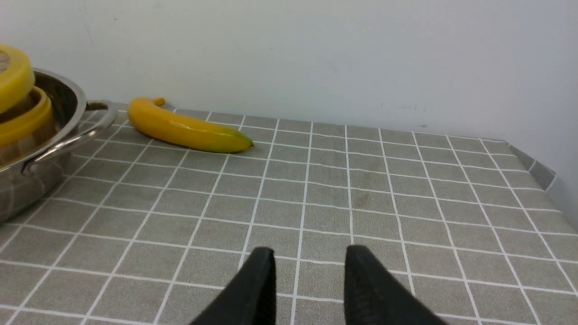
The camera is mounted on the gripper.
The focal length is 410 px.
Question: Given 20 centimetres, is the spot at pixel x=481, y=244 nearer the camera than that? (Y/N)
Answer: N

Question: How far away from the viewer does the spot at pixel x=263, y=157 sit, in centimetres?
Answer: 50.0 centimetres

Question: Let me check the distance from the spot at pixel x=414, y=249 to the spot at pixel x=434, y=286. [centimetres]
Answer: 4.5 centimetres

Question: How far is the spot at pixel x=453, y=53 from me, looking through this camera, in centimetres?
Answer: 53.5 centimetres

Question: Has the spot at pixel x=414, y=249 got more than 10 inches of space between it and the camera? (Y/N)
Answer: Y

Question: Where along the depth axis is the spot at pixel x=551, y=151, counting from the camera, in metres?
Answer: 0.608 metres

